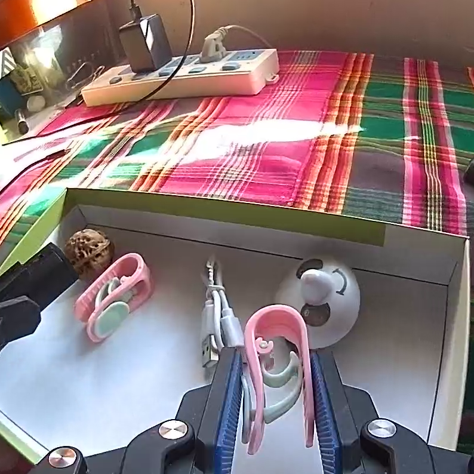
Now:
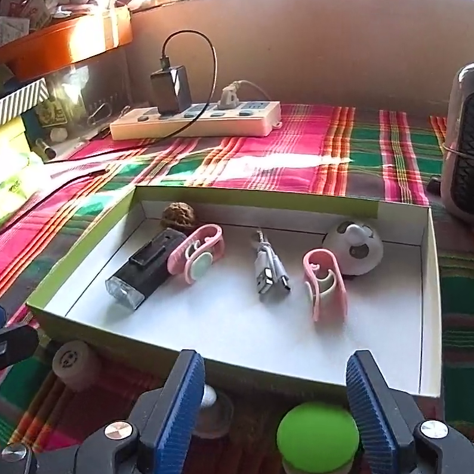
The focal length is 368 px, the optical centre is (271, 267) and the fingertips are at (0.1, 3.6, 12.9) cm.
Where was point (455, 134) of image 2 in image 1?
out of view
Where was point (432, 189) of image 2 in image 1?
[472, 181]
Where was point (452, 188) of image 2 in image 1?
out of view
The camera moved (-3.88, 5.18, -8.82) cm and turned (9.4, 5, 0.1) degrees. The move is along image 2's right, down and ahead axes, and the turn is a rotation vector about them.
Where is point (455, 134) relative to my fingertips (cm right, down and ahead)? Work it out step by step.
Same point in image 1: out of view, so can't triangulate
Estimated depth: about 23.9 cm
Right of the camera: about 13.8 cm
Down from the camera: about -10.0 cm
From the fingertips = (right, down, depth) - fingertips = (13.8, -10.0, 23.9) - (0.1, 3.6, 12.9) = (13.7, -13.6, 11.0) cm
Would the fingertips close on that exact spot? no
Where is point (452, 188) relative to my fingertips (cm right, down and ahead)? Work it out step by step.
Same point in image 1: out of view, so can't triangulate
Estimated depth: about 26.1 cm
Right of the camera: about 14.3 cm
Down from the camera: about -6.2 cm
From the fingertips = (right, down, depth) - fingertips = (14.3, -6.2, 26.1) - (0.1, 3.6, 12.9) = (14.2, -9.8, 13.2) cm
Would the fingertips close on that exact spot? no
